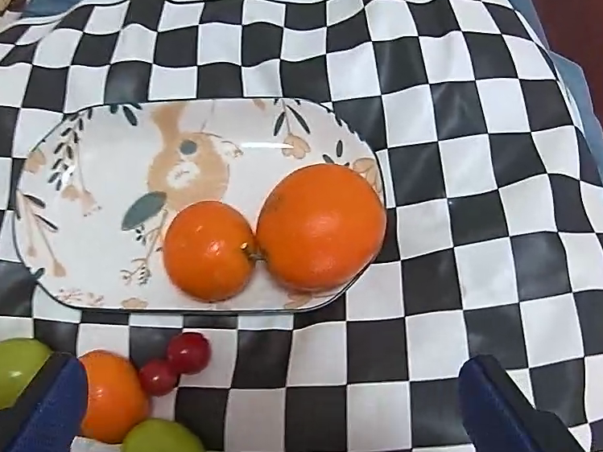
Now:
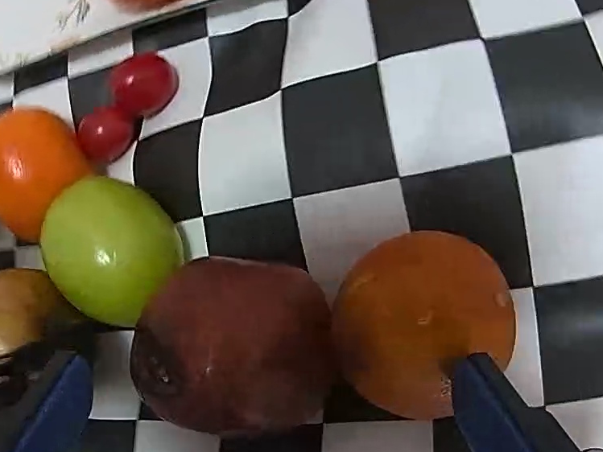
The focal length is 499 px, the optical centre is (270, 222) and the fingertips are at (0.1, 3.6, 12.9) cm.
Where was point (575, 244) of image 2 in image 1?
out of view
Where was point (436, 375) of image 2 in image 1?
out of view
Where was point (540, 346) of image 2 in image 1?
out of view
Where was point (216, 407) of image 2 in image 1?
out of view
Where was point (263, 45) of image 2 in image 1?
[274, 347]
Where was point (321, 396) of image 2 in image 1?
out of view
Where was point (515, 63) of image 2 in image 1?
[424, 397]
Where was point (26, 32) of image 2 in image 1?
[94, 273]
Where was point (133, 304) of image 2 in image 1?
out of view
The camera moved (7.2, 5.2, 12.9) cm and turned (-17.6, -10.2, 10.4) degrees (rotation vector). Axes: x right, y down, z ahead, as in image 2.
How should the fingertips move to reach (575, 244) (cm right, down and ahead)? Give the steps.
In image 1: out of view, so can't triangulate
Depth by eye ≈ 12.7 cm
Right of the camera ≈ 9.0 cm
Down from the camera ≈ 0.7 cm
Offset = (right, down, depth) − fingertips = (9.0, 0.7, 12.7) − (0.1, 3.6, 12.9) = (8.9, -2.9, -0.2) cm
Would the fingertips close on that exact spot? no
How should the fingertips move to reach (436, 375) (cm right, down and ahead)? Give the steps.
In image 1: out of view, so can't triangulate
Depth by eye ≈ 12.1 cm
Right of the camera ≈ 4.4 cm
Down from the camera ≈ 4.0 cm
Offset = (right, down, depth) − fingertips = (4.4, 4.0, 12.1) − (0.1, 3.6, 12.9) = (4.3, 0.4, -0.8) cm
Would the fingertips close on that exact spot? maybe
